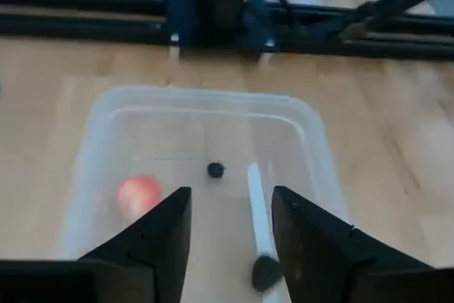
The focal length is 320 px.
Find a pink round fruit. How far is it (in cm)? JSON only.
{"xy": [140, 191], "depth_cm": 23.6}
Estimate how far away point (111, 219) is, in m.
0.252
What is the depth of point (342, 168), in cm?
30.3
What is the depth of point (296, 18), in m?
0.385
